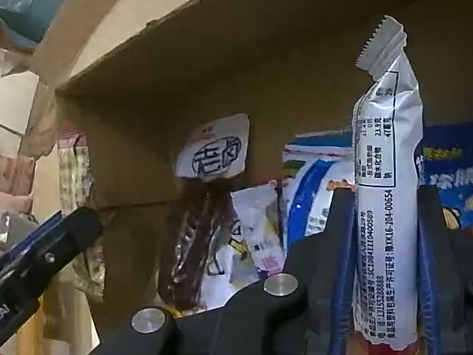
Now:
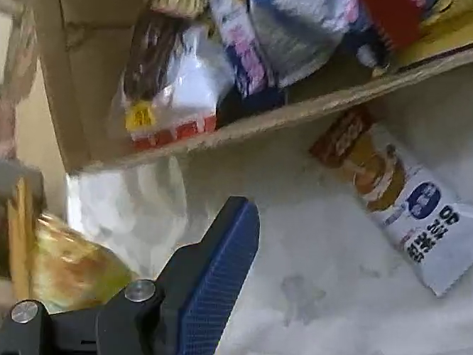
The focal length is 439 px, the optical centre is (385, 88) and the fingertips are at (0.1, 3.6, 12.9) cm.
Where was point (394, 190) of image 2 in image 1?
out of view
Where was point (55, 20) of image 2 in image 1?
[86, 204]
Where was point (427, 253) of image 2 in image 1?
out of view
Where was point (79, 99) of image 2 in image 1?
[109, 278]
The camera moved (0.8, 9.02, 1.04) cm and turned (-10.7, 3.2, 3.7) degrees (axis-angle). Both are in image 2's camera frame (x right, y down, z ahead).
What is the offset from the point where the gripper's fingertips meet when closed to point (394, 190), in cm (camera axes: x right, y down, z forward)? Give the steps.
Match in image 1: out of view, so can't triangulate
Depth by eye ≈ 20.5 cm
Right of the camera = (x - centre x) · depth / focal length = (394 - 385) · 20.5 / 439 = 0.4 cm
Down from the camera = (y - centre y) · depth / focal length = (190 - 88) · 20.5 / 439 = 4.8 cm
From the fingertips = (right, down, depth) - fingertips = (0.4, 4.8, 20.5) - (0.1, 3.6, 12.9) = (0.3, 1.2, 7.6) cm
Between the fingers? no
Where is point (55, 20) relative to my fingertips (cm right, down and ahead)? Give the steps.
Match in image 1: (86, 204)
Lens distortion: too large to triangulate
Depth by eye ≈ 22.6 cm
Right of the camera ≈ -21.7 cm
Down from the camera ≈ -4.5 cm
From the fingertips = (right, down, depth) - fingertips = (-21.7, -4.5, 22.6) - (0.1, 3.6, 12.9) = (-21.8, -8.1, 9.7) cm
Between the fingers? no
